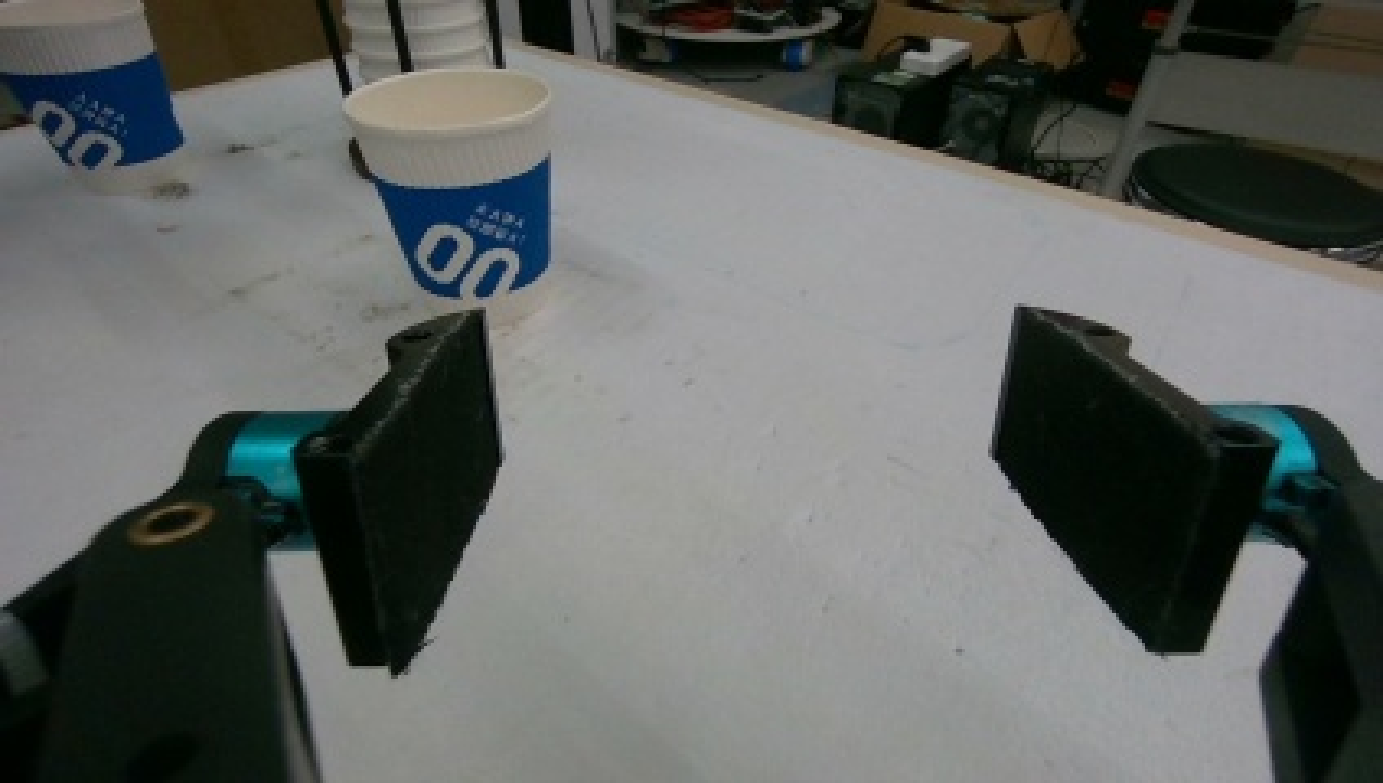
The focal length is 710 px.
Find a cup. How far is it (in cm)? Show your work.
Pixel: (464, 174)
Opposite edges: (383, 197), (549, 197)
Size in the image = 549 - 383 = 166 px
True size ≈ 6.4 cm
Distance from the camera = focal length * true size / size in the image = 710 * 6.4 / 166 = 27.4 cm
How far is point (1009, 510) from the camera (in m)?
0.236
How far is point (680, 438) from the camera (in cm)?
26.0
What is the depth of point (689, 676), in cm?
19.0
